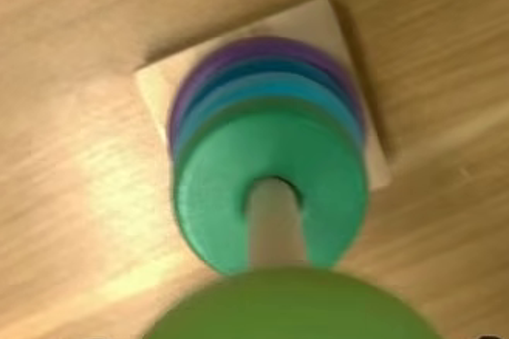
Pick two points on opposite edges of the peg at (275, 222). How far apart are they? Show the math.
Physical size ~ 1.3 cm
Edge pixels: (247, 225), (300, 220)
Size in pixels = sqrt((300 - 247)**2 + (225 - 220)**2) = 53 px
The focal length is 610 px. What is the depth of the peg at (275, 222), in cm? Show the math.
Depth = focal length * physical size / size in pixels = 610 * 1.3 / 53 = 15.0 cm
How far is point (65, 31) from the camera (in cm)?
25.5
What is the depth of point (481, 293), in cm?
30.0
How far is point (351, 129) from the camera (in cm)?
19.9
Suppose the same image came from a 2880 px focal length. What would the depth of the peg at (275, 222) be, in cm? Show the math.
Depth = focal length * physical size / size in pixels = 2880 * 1.3 / 53 = 70.6 cm
